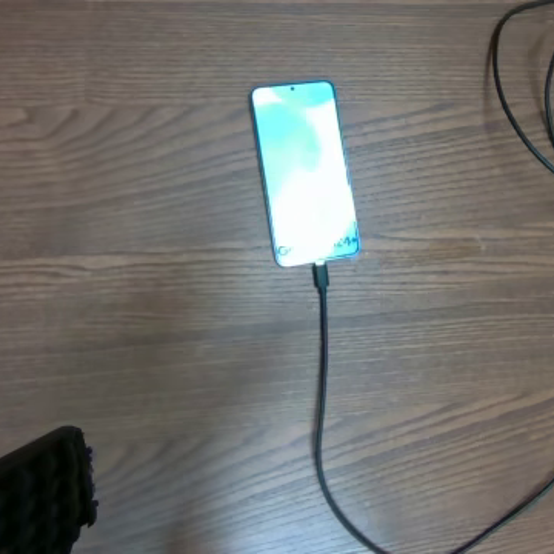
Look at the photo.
The phone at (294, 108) within 90 cm of the fingers' ends? Return a boolean.
True
